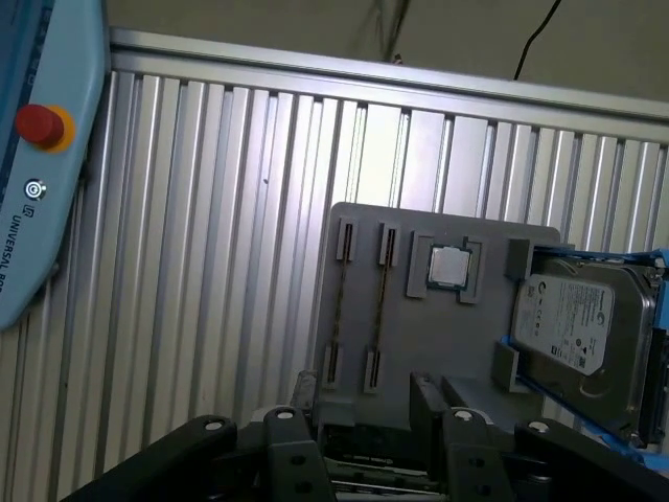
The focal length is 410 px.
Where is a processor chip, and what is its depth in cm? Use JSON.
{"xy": [450, 267], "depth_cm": 35.4}
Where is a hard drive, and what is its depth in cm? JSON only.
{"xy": [584, 323], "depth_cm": 27.0}
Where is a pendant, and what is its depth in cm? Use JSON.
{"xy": [42, 158], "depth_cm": 32.3}
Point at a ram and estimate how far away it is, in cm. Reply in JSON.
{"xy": [379, 309], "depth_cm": 36.3}
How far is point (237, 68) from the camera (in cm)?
36.3
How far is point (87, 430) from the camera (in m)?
0.370
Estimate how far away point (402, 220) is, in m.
0.363
